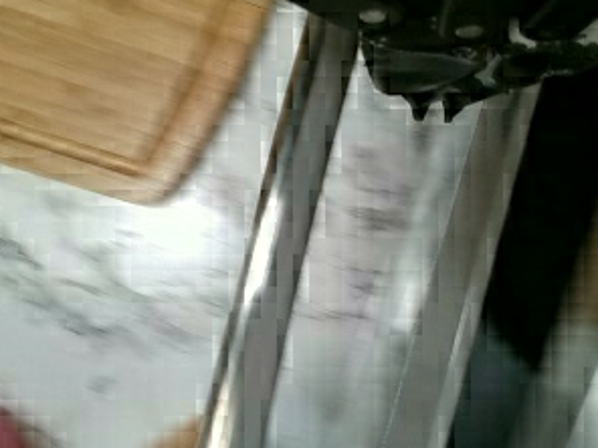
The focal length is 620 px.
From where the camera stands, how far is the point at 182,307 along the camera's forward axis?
1.206 feet

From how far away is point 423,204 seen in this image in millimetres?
363

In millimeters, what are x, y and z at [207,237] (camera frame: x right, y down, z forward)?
(-54, 8, 368)

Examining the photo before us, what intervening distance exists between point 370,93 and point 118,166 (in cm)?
14.9

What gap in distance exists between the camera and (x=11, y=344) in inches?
14.39

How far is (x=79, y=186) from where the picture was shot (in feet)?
1.141

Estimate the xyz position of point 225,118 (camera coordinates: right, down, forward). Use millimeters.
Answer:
(-43, -62, 367)

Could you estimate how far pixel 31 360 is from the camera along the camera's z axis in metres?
0.366

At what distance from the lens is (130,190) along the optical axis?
0.348 m

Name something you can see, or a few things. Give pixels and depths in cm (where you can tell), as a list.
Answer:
- marble counter [41,243]: 36.5 cm
- metal bar handle [279,253]

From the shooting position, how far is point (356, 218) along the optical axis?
368mm

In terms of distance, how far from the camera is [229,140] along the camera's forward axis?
368 millimetres

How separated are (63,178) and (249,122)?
0.107m

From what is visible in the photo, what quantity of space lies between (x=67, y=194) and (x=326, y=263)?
0.154m

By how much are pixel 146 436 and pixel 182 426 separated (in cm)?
2.1
